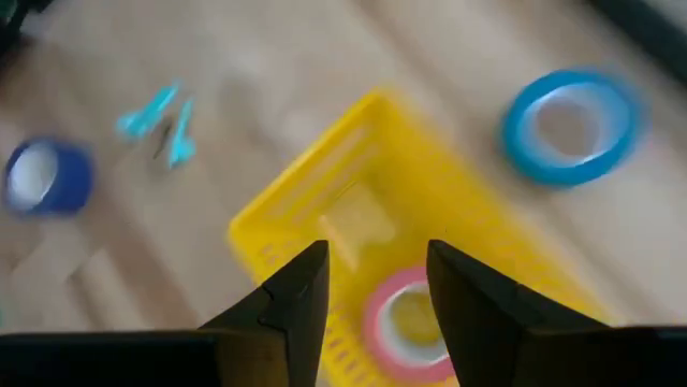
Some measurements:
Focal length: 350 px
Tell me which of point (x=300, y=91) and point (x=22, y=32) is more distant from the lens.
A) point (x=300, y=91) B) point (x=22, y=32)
B)
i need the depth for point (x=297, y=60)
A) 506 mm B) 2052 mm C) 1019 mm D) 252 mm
D)
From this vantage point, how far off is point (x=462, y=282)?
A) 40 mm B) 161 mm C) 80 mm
C)
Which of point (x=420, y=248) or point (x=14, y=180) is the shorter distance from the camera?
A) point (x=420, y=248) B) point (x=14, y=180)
A)
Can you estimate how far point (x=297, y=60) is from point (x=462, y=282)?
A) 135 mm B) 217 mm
B)
